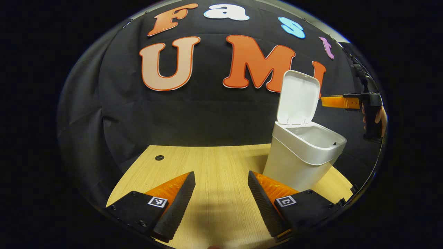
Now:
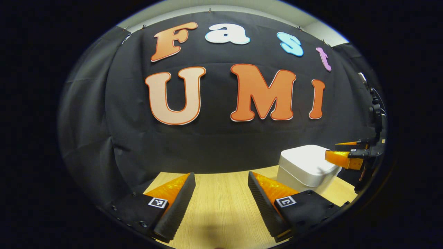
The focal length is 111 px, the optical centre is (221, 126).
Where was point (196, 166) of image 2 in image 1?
[187, 137]
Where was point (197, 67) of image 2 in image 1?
[192, 37]
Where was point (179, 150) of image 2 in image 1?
[168, 119]
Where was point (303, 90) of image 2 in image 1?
[303, 68]
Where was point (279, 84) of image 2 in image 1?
[277, 57]
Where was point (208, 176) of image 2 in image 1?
[197, 149]
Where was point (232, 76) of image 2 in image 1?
[227, 45]
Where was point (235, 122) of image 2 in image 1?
[227, 89]
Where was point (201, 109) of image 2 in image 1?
[192, 74]
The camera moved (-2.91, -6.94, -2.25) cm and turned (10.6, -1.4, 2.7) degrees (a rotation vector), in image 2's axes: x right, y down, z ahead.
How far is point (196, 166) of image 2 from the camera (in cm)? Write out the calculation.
In image 1: (187, 137)
Lens distortion: too large to triangulate
Depth by eye ≈ 51.8 cm
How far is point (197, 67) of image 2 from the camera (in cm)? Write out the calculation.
In image 1: (192, 37)
Lens distortion: too large to triangulate
Depth by eye ≈ 38.7 cm
